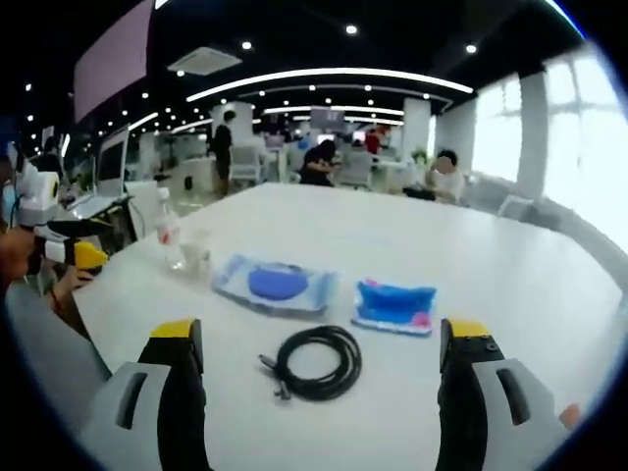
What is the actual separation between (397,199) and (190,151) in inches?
219.86

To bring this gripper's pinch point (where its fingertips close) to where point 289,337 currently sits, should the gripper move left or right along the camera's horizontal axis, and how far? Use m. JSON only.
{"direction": "left", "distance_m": 0.050}

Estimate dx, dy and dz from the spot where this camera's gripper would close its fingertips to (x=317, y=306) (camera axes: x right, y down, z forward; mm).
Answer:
(-13, 59, 175)

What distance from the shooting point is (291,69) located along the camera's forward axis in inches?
130.55

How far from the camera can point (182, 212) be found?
2.977m

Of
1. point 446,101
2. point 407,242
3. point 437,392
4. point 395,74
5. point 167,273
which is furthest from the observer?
point 446,101

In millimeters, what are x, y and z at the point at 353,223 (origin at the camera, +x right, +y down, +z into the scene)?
(114, -27, 669)

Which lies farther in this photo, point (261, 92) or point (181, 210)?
point (261, 92)

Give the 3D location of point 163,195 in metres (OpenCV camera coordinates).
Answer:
(-0.314, -0.072, 0.333)

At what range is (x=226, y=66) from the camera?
2393 millimetres

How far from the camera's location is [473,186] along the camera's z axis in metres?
1.806

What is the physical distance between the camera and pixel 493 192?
1.727 m

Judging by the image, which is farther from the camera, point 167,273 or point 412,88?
point 412,88

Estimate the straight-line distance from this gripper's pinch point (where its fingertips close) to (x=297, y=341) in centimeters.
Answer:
15.6

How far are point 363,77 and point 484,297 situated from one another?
5232mm

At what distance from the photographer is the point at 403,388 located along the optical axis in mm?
181

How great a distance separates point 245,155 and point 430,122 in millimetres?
4770

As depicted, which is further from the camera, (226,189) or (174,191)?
(174,191)

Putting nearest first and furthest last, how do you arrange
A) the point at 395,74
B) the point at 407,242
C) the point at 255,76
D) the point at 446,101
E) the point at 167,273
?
the point at 167,273 < the point at 407,242 < the point at 395,74 < the point at 255,76 < the point at 446,101

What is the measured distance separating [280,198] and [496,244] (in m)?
0.907

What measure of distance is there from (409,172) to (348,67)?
2494 mm

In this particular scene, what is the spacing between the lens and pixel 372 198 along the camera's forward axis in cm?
98.9

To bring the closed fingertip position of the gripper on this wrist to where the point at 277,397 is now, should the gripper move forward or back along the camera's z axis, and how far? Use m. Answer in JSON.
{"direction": "forward", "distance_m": 0.046}

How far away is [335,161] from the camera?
2.908m

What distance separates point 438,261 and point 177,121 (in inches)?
231.02

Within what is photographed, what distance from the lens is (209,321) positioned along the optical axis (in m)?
0.270

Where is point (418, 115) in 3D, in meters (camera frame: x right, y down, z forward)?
(2.643, -3.075, 4.438)
